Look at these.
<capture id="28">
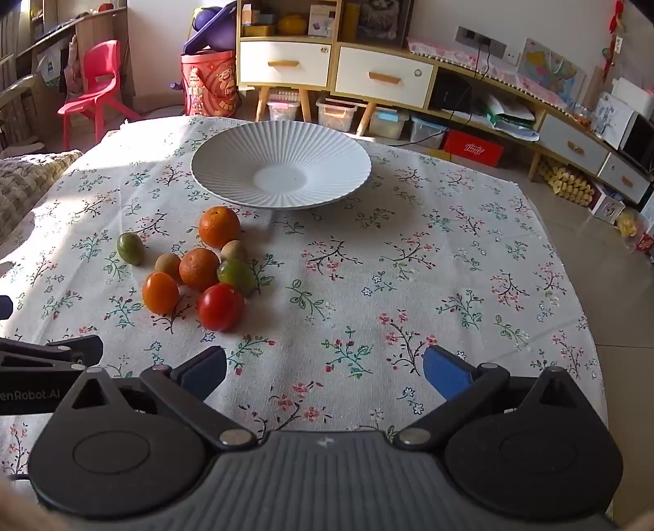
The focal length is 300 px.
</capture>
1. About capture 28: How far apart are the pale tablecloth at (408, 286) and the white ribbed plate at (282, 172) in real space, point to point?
approximately 21.6 centimetres
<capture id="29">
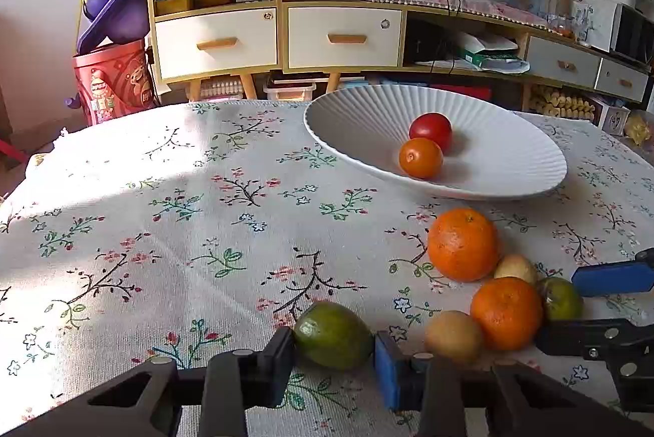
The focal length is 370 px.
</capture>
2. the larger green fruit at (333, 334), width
approximately 3.3 centimetres
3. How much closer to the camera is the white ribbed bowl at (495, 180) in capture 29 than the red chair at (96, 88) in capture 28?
68.3 centimetres
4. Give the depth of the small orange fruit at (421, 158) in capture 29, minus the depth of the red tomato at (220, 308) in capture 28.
4.6 centimetres
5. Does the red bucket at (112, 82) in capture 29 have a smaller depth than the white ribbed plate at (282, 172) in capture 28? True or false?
false
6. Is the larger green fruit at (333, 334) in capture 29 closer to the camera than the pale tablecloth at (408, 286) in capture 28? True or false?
true
